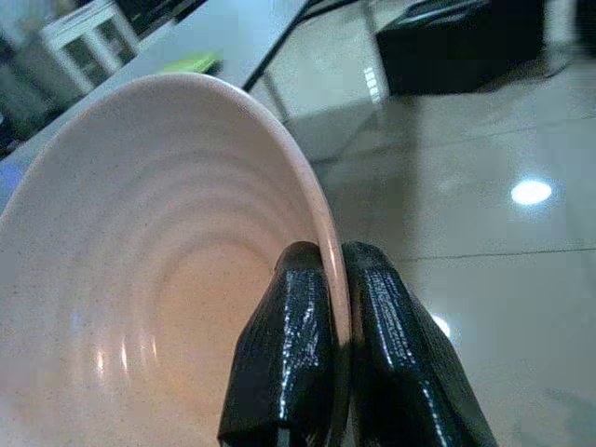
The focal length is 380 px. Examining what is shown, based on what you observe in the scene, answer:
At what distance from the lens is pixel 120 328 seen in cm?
16.3

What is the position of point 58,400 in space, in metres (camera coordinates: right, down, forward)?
(-0.097, 0.070, 0.150)

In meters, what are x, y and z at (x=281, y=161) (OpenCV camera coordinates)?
(-0.004, -0.014, 0.085)

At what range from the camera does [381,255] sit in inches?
3.16

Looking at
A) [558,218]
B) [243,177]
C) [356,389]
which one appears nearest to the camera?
[356,389]

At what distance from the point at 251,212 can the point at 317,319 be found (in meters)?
0.08

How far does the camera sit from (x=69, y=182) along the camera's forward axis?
0.15 m

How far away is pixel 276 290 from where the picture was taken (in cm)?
7.1

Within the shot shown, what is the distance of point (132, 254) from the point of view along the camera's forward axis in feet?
0.54

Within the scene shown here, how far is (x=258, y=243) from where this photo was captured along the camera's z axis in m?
0.14

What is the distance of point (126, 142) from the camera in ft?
0.47

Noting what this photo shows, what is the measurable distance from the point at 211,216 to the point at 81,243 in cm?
6.3

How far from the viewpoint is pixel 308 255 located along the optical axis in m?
0.08

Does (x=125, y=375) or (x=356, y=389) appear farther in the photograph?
(x=125, y=375)

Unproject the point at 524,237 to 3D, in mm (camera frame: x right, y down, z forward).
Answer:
(559, 34, 942)

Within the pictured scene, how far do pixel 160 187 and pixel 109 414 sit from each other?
0.09 meters

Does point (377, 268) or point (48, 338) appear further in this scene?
point (48, 338)

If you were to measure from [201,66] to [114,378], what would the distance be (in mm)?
609

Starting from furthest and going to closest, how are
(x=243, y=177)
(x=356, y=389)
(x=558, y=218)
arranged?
(x=558, y=218)
(x=243, y=177)
(x=356, y=389)

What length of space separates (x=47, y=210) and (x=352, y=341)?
146 millimetres

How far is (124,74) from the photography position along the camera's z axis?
879 millimetres

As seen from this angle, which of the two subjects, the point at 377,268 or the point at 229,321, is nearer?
the point at 377,268
